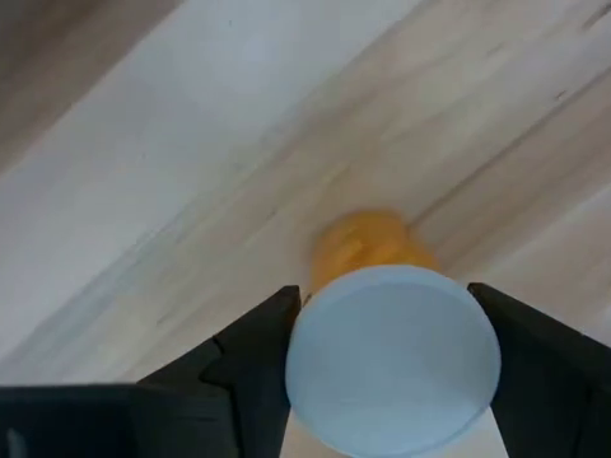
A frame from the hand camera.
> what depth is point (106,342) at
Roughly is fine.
0.16 m.
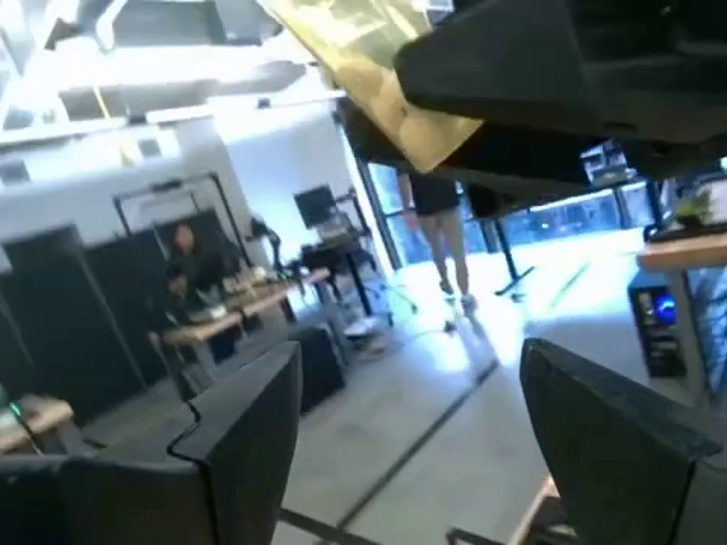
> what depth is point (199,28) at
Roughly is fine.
3.27 m.
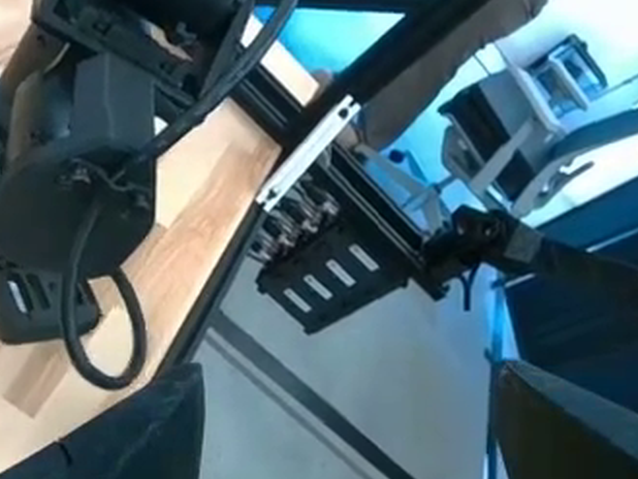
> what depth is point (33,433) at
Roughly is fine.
0.38 m.
